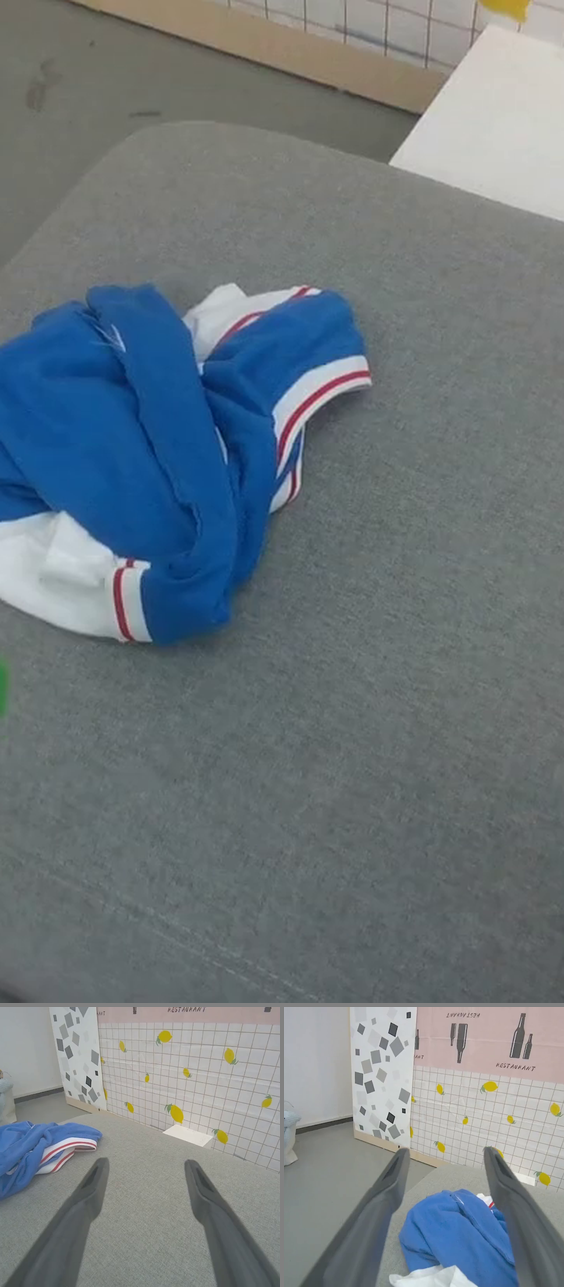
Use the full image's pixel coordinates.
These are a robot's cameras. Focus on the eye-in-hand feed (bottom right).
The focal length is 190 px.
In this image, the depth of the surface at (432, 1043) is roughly 97.3 centimetres.
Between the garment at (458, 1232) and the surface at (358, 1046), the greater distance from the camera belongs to the surface at (358, 1046).
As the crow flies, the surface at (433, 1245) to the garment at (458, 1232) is 3.8 centimetres.
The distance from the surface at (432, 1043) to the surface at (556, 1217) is 93.7 centimetres.
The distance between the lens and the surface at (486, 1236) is 25.1 centimetres.
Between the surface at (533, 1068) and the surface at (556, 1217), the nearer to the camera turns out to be the surface at (556, 1217).
